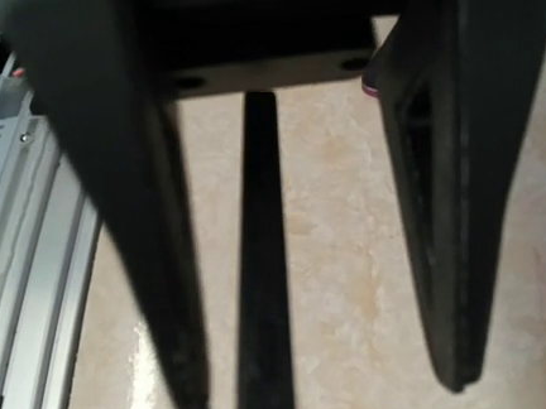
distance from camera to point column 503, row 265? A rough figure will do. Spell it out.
Four hundred millimetres.
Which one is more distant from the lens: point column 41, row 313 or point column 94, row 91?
Point column 41, row 313.
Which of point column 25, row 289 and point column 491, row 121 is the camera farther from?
Point column 25, row 289.
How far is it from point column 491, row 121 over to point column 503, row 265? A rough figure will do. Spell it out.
Three hundred twenty-two millimetres.
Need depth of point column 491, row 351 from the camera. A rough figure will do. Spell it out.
Three hundred sixty-seven millimetres.
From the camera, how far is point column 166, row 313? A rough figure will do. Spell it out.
One hundred eight millimetres.
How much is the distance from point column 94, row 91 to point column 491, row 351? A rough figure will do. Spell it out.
Three hundred thirty-one millimetres.
